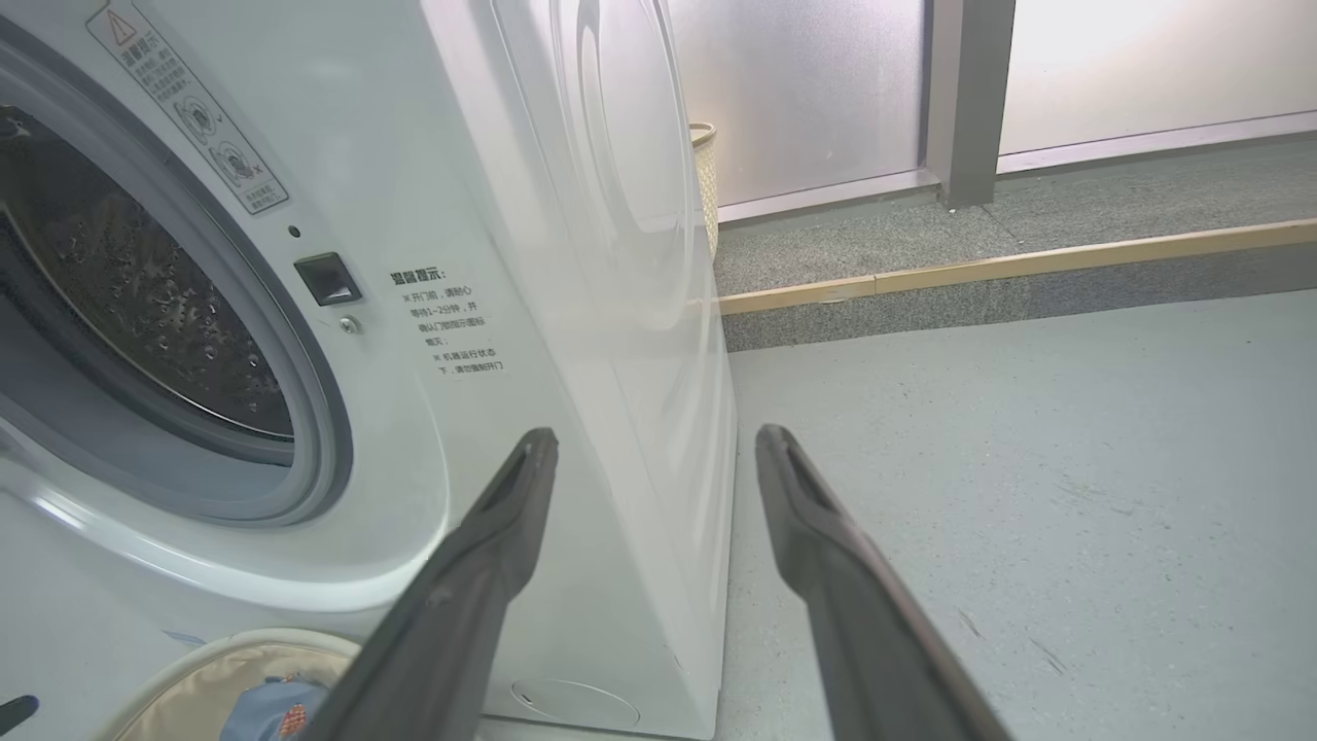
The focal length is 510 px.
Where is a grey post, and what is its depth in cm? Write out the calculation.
Position in the image: (966, 103)
Edge pixels: (927, 99), (1004, 106)
Size in the image = sqrt((1004 - 927)^2 + (106 - 99)^2) = 77 px
Real size ≈ 13.7 cm
Distance from the camera = focal length * real size / size in the image = 510 * 13.7 / 77 = 90.7 cm
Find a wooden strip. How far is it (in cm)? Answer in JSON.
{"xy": [1009, 267], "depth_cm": 81.6}
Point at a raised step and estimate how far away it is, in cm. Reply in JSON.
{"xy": [1133, 197], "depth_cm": 86.6}
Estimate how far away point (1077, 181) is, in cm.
96.5
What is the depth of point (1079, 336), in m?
0.800
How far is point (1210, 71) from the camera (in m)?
0.874
